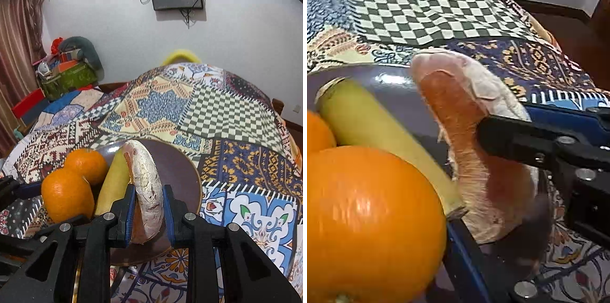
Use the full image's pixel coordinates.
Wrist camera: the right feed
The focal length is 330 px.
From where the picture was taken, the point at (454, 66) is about 148 millimetres away.
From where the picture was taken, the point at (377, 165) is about 98 millimetres away.
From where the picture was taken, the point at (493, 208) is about 166 millimetres away.
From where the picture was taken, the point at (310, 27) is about 270 millimetres away.
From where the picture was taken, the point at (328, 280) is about 81 millimetres away.
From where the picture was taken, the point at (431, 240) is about 97 millimetres away.
